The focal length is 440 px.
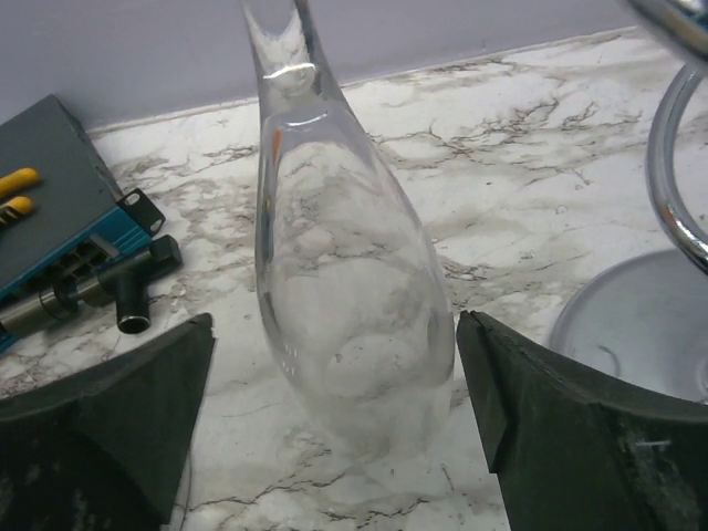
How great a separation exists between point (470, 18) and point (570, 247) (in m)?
0.240

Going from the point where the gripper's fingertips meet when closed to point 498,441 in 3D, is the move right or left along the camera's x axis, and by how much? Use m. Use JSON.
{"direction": "right", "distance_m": 0.044}

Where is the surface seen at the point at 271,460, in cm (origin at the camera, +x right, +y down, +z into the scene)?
(-4.5, 10.1, 22.7)

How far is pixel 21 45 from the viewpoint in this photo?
0.452 m

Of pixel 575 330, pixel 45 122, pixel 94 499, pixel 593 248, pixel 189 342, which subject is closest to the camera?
pixel 94 499

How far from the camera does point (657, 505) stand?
0.195 feet

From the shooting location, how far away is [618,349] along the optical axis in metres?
0.190

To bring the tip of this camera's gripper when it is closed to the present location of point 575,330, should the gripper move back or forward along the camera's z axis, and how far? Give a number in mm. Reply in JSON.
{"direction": "forward", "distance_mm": 52}

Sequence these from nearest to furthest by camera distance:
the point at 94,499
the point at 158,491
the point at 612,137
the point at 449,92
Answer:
1. the point at 94,499
2. the point at 158,491
3. the point at 612,137
4. the point at 449,92

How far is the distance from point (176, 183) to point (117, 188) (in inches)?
2.20

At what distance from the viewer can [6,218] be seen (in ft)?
1.139

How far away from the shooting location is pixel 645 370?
182 mm

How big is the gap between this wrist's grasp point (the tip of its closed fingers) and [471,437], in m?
0.104

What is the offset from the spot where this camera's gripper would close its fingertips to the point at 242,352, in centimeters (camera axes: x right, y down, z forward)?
(-6.6, 3.3, 12.3)

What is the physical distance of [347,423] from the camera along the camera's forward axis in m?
0.223

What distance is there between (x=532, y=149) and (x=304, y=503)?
0.264 m

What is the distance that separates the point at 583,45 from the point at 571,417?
0.377 metres

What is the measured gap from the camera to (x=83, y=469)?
7.9 centimetres

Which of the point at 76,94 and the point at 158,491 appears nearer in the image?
the point at 158,491

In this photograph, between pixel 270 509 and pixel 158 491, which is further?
pixel 270 509

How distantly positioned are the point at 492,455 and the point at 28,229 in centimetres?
38.1

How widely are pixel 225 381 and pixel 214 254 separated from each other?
4.24 inches

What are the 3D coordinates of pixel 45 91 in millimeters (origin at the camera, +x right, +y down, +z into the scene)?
(-360, -205, 495)

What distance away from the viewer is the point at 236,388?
25.8 centimetres

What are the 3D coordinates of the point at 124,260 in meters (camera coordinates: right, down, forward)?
(-0.172, -0.006, 0.319)

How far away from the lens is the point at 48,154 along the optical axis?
1.332 feet

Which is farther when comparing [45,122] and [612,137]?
[45,122]
